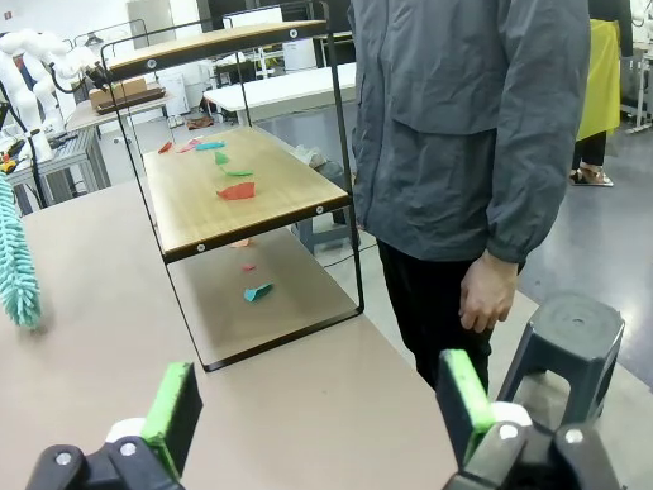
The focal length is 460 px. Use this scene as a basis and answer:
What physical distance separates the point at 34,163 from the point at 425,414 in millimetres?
2274

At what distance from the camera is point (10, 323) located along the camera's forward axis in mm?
611

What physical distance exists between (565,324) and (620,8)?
2053mm

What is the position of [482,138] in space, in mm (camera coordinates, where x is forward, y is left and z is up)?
(576, -211, 141)

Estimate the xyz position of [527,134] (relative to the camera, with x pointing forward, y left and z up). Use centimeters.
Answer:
(47.8, -23.1, 12.4)

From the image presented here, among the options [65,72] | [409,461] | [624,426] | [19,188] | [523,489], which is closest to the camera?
[523,489]

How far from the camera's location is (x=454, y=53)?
1.734ft

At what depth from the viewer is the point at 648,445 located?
1018mm

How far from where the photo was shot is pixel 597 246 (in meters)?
1.996

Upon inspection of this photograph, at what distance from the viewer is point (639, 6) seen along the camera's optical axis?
10.821ft

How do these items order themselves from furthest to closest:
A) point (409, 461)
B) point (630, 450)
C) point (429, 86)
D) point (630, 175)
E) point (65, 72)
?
point (630, 175) → point (65, 72) → point (630, 450) → point (429, 86) → point (409, 461)

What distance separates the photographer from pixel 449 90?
0.555 m

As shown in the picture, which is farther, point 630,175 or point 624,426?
point 630,175

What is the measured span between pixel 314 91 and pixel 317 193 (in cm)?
153.0

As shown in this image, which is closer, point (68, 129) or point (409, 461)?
point (409, 461)

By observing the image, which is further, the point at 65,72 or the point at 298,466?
the point at 65,72

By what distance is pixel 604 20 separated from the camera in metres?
1.947

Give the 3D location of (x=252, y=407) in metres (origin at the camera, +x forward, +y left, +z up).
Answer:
(0.447, 0.075, -0.168)

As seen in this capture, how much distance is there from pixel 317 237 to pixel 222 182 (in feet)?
6.029

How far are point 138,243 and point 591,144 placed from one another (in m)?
2.923

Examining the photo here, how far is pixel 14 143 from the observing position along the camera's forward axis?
238.7 cm

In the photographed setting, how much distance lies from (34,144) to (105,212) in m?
1.529

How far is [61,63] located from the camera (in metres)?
1.981
